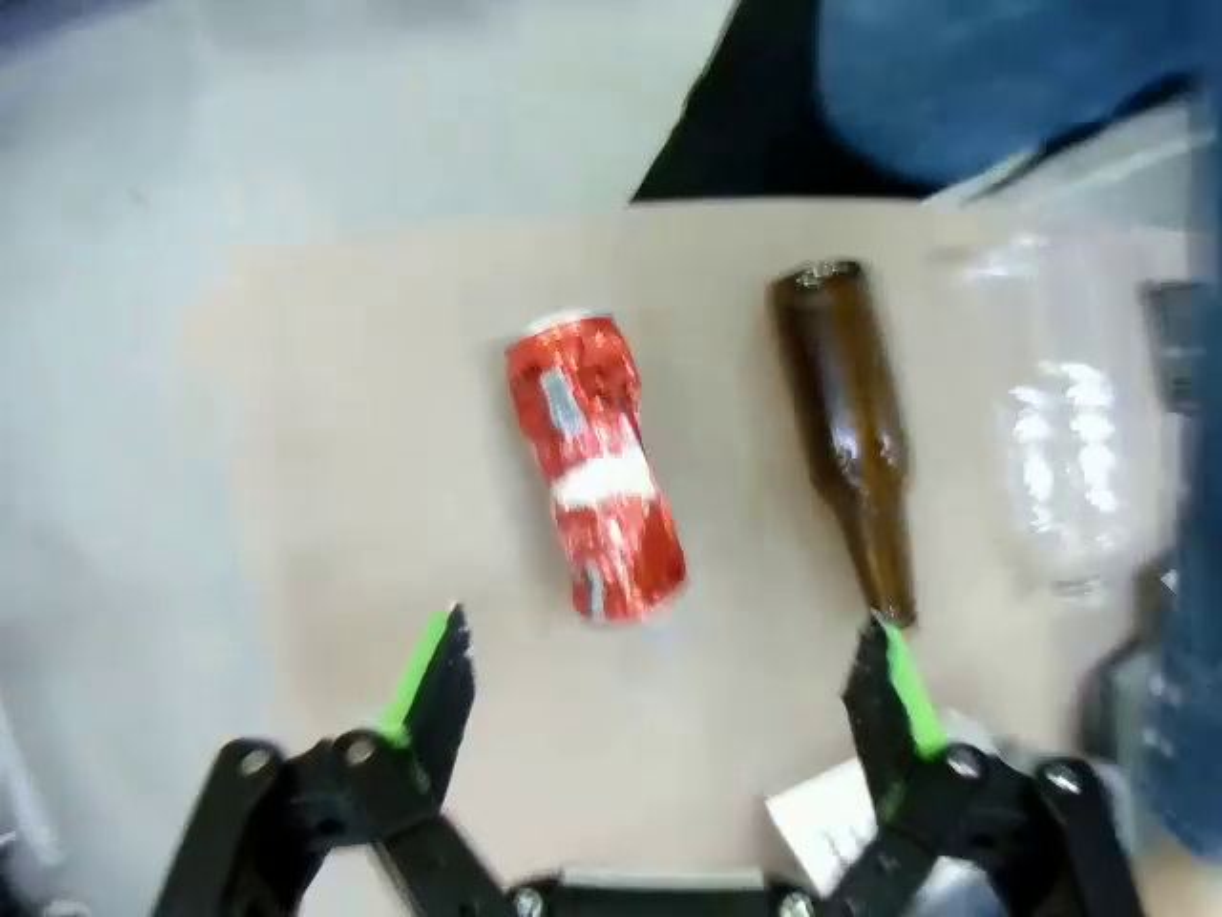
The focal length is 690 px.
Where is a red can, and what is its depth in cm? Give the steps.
Position in the image: (575, 383)
Edge pixels: (558, 316), (634, 620)
Apparent size = sqrt((634 - 558)^2 + (620 - 316)^2) = 313 px
True size ≈ 13.0 cm
Depth = focal length * true size / apparent size = 690 * 13.0 / 313 = 28.7 cm
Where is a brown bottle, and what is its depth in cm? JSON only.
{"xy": [837, 371], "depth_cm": 31.7}
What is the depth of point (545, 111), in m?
1.278
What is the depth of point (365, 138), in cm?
118.9
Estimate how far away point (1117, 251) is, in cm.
44.5
